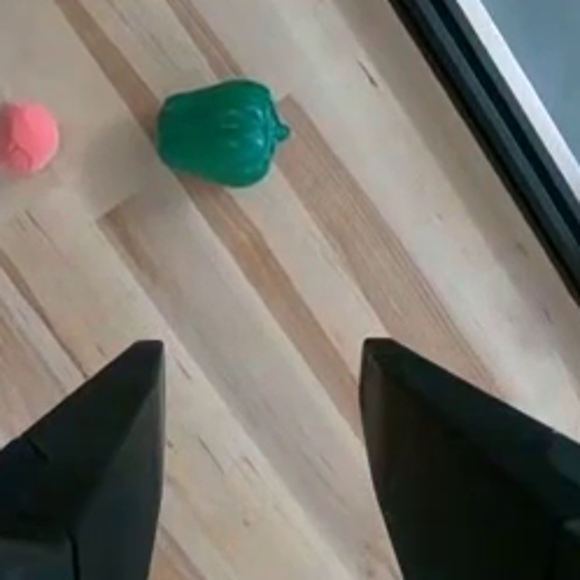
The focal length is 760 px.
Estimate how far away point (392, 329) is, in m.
0.386
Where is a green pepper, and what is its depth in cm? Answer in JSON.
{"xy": [222, 133], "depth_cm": 32.7}
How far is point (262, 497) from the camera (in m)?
0.374
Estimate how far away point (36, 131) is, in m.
0.326
